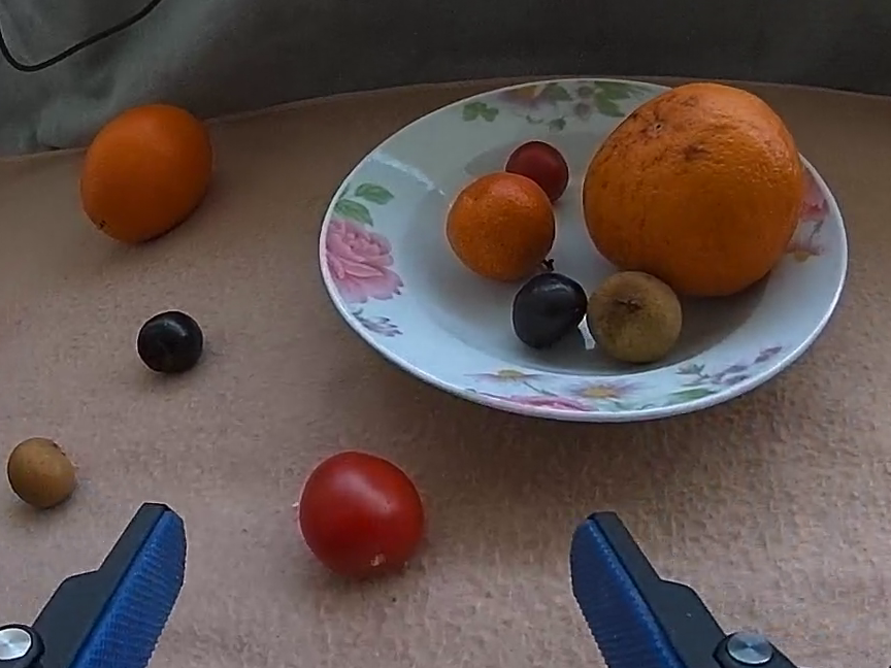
Prompt: Sweeping the gripper from the image's left edge toward its right edge, which object does it meet first, the brown fruit at (42, 471) or the red tomato at (361, 512)?
[a] the red tomato [b] the brown fruit
Response: [b]

Prompt: If you index the photo as a matrix with rows counted from the top, does the brown fruit at (42, 471) sit in an earlier row than the dark plum?
[a] no [b] yes
Response: [a]

Prompt: Sliding a ruler held flat across the picture from its bottom edge upward, which of the mandarin at (501, 223) or the dark plum does the ruler reach first?
[a] the mandarin [b] the dark plum
Response: [b]

Prompt: Suppose the dark plum gets towed away from the red tomato at (361, 512). Which side of the dark plum is at the back, right or left?
[a] left [b] right
Response: [b]

Prompt: If the dark plum is the target, which direction of camera turn would correct the aim, right or left?
[a] right [b] left
Response: [b]

Prompt: A pointer held at the brown fruit at (42, 471) should indicate the mandarin at (501, 223). Which way in the image does it aim horizontally, right or left?
[a] left [b] right
Response: [b]

